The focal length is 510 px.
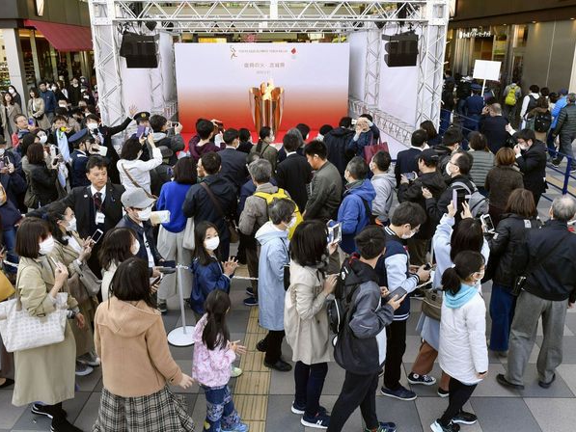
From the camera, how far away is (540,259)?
3.89 meters

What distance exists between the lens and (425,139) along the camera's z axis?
6.01 m

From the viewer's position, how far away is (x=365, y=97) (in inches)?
551

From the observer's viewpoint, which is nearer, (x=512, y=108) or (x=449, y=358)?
(x=449, y=358)

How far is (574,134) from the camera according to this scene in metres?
10.6

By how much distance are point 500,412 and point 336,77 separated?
1105 centimetres

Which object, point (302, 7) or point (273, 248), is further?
point (302, 7)

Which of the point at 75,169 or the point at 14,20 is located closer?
the point at 75,169

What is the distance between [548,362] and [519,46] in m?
15.0

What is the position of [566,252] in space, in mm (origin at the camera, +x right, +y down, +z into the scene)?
(2048, 266, 3812)

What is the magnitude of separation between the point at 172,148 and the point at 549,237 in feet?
15.9

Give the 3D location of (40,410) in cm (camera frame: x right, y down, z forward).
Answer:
(-182, 143, 370)

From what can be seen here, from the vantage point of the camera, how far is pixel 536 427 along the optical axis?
376 centimetres

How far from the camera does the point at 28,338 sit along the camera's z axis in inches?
129

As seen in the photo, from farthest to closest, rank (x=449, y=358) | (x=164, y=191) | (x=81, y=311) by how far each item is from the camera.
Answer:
1. (x=164, y=191)
2. (x=81, y=311)
3. (x=449, y=358)

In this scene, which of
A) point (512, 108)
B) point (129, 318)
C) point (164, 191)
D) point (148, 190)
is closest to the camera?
point (129, 318)

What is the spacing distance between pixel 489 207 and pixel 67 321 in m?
4.27

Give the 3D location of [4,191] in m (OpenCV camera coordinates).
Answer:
(-2.91, -0.25, 5.15)

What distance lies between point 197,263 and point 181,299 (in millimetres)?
845

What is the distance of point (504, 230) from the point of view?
4135 mm

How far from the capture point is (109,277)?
334cm

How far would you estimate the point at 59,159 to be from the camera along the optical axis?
20.3 ft

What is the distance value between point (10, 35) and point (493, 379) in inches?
709
